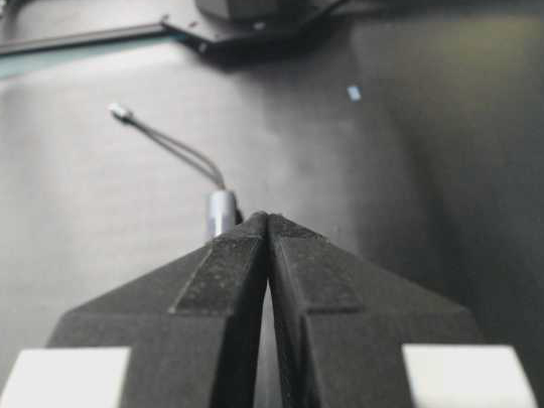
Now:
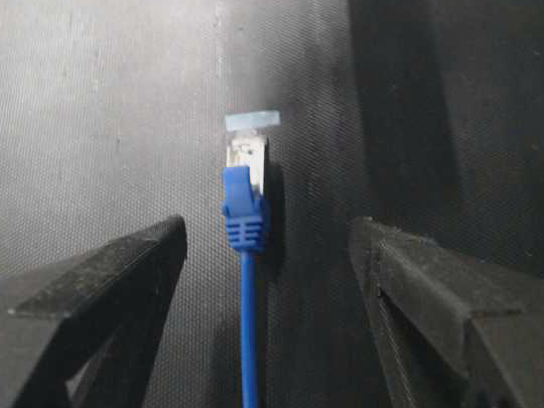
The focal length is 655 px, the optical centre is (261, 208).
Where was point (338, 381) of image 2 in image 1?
out of view
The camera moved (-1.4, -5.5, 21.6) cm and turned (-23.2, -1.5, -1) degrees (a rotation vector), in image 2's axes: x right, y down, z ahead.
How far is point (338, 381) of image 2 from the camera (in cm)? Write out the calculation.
In image 1: out of view, so can't triangulate
Depth: about 18.0 cm
